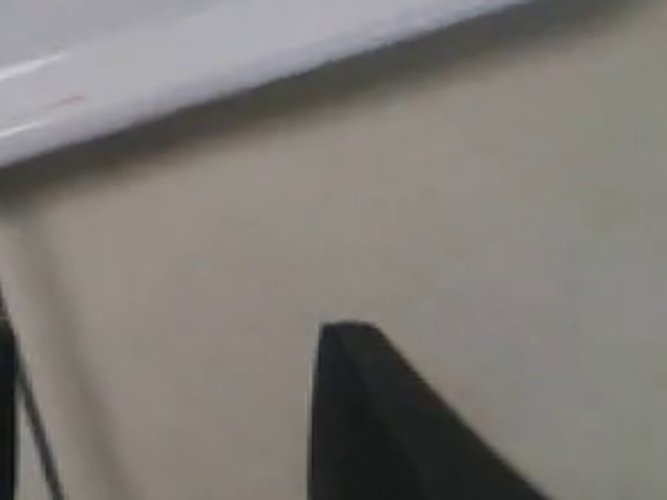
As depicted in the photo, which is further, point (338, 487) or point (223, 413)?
point (223, 413)

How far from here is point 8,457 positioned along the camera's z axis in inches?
4.36

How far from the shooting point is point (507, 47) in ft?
0.730

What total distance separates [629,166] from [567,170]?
0.011 meters

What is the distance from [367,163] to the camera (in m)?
0.221

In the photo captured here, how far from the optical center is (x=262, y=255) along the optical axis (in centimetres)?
22.1

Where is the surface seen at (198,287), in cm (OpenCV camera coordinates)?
(-2.6, 0.7, 22.0)

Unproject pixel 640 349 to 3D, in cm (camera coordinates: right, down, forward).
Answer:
(5.6, 1.8, 22.4)

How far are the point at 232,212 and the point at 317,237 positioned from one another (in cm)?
1.7

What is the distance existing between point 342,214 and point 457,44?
40mm

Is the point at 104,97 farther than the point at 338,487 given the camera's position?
Yes

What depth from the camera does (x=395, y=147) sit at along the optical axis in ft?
0.727

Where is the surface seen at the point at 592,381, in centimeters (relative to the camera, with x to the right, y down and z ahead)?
(4.7, 2.3, 22.3)

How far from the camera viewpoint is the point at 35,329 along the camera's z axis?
21.9 cm

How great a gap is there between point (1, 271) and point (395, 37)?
89mm

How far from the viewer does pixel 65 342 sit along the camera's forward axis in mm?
219

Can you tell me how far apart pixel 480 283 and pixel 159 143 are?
67mm

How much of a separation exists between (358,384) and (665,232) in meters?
0.134

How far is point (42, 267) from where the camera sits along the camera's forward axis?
21.9 centimetres

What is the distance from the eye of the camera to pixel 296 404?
22.1cm

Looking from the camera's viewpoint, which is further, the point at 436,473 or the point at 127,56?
the point at 127,56
